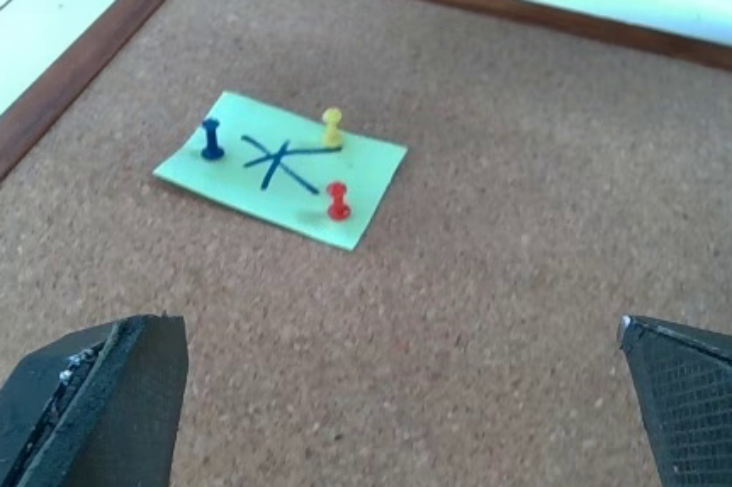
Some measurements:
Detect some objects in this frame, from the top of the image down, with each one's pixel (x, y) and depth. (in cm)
green paper note: [250, 133], 25.2 cm
yellow push pin: [333, 138], 25.0 cm
red push pin: [338, 211], 22.9 cm

